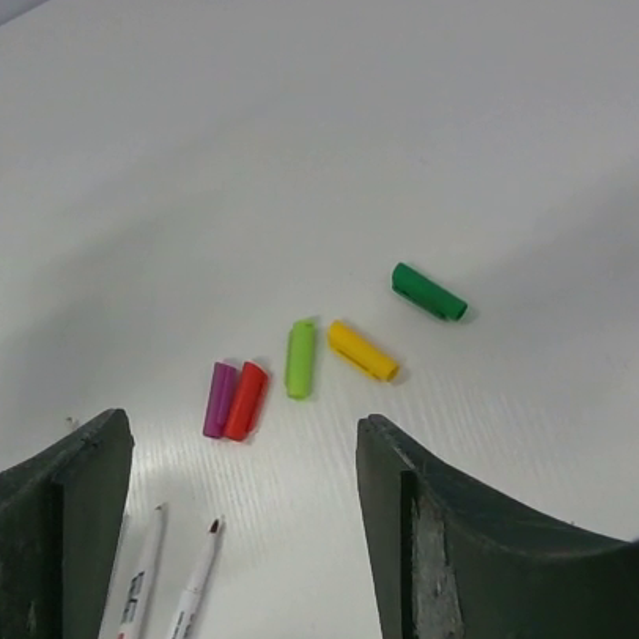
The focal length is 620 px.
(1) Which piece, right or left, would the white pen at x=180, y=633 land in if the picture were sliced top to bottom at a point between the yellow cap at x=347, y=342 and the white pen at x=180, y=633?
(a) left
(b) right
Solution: a
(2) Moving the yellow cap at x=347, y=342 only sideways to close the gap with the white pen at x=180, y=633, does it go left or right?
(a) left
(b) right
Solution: a
